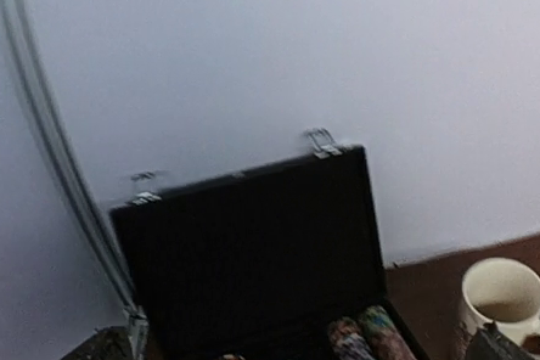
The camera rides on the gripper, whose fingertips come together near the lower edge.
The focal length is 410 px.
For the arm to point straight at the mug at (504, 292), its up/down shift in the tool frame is 236 mm down.
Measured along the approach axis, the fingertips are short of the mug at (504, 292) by 240 mm.
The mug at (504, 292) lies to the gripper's right.
